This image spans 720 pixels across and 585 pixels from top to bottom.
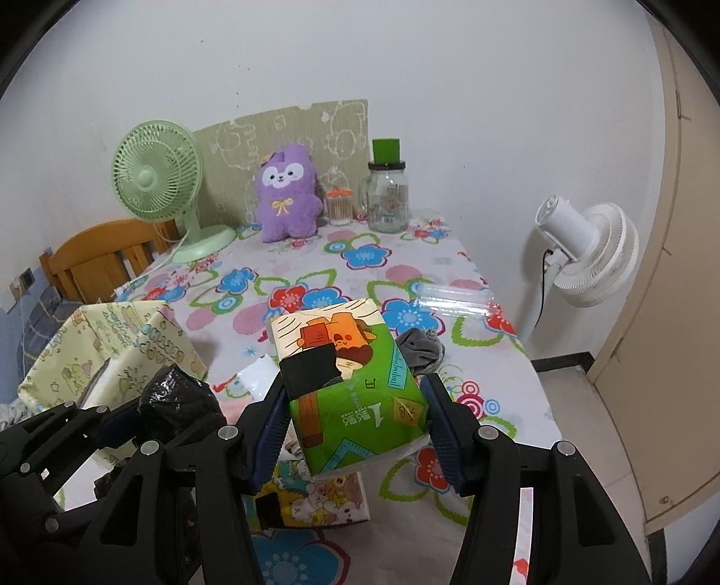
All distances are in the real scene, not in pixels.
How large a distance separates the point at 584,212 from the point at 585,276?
0.203 meters

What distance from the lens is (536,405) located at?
0.209 metres

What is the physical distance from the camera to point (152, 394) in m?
0.104

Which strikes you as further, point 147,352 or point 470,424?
point 147,352

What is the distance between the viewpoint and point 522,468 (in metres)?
0.059

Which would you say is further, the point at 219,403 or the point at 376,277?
the point at 376,277

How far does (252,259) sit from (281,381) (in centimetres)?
43.1

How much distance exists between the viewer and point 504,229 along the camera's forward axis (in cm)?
65.8

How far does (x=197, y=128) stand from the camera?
0.498m

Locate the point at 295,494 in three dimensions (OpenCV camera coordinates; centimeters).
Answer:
(-3.9, 11.9, 14.5)

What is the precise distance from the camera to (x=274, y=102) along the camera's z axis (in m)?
0.482

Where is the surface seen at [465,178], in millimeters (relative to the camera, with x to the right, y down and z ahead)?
(261, -315, 586)

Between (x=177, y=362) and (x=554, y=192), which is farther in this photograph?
(x=554, y=192)

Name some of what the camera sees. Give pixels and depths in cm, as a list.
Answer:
- grey crumpled cloth [420, 348]: 22.2 cm
- flat cartoon-printed packet [314, 500]: 14.3 cm
- soft green-and-white printed tissue pack [346, 383]: 10.1 cm
- flowered plastic tablecloth [314, 279]: 40.8 cm

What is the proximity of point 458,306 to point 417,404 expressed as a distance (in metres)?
0.261

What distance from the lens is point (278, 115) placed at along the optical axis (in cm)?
50.3

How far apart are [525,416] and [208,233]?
69.5 cm

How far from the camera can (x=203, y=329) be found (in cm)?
33.0
